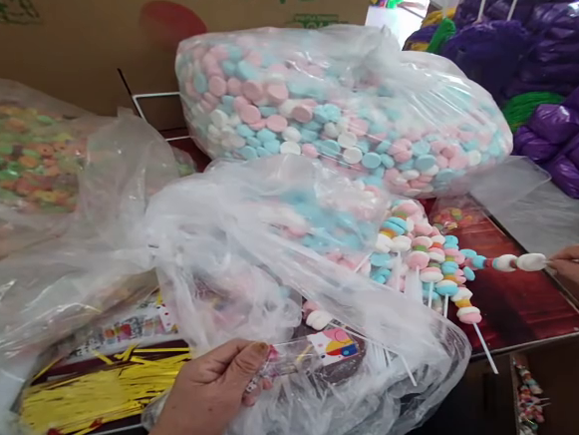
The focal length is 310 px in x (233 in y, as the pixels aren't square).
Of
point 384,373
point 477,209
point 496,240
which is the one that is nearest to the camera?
point 384,373

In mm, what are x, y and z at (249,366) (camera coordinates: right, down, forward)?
(-33, 155, 227)

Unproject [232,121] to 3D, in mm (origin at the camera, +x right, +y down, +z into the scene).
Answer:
(-68, -156, 454)

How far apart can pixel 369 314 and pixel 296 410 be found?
0.147 m

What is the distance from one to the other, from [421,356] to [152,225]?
33.4 centimetres

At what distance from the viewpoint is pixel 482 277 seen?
1.292 feet

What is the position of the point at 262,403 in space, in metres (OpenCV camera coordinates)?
(-0.027, 0.226, 0.254)

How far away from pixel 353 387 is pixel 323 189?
25.4cm

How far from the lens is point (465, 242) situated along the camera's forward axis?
0.463 m

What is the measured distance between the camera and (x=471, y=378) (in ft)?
1.864

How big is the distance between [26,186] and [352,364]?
51.8cm

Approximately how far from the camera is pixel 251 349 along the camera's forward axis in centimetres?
23.4

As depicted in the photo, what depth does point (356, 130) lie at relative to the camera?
1.366ft

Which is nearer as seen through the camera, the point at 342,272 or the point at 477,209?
the point at 342,272

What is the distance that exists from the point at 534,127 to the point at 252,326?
7.101 feet

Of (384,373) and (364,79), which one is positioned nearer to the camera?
(384,373)

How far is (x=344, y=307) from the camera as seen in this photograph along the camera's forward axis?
1.017ft

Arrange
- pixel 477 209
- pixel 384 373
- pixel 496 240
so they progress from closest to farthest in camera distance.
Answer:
pixel 384 373
pixel 496 240
pixel 477 209

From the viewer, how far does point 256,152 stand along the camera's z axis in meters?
0.454

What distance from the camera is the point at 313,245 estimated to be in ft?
1.199

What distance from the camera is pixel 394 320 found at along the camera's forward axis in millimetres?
318

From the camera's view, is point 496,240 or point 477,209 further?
point 477,209

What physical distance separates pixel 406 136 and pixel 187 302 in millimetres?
386
